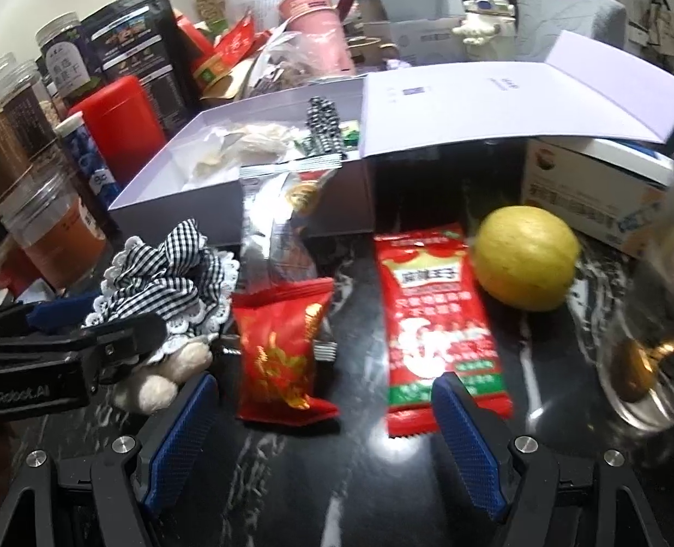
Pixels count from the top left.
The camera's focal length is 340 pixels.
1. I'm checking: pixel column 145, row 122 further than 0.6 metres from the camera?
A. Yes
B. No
B
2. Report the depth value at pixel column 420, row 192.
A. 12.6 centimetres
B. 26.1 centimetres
B
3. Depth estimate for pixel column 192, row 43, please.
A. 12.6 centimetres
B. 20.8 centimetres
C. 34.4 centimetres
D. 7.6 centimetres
C
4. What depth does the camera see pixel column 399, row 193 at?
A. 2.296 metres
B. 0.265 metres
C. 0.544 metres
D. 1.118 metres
B
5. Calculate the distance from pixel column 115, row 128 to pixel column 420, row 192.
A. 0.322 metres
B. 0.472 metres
A
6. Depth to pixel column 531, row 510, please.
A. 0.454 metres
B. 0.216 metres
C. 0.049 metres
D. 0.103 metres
C
